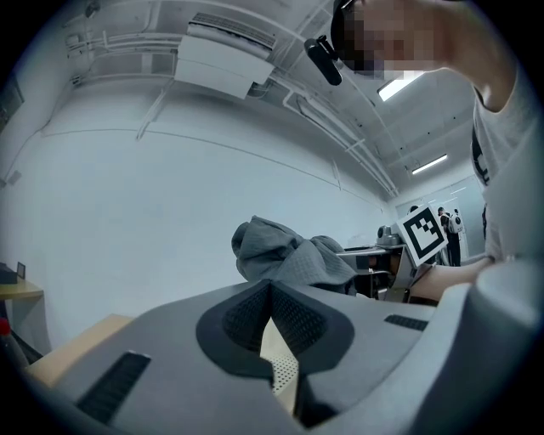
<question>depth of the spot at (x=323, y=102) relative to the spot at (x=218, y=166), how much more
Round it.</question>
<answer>about 0.5 meters</answer>
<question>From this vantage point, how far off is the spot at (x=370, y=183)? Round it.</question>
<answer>about 3.4 meters</answer>
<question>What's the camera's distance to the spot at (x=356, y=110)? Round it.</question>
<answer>about 2.0 meters</answer>
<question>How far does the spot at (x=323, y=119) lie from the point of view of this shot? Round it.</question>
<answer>about 1.5 meters</answer>
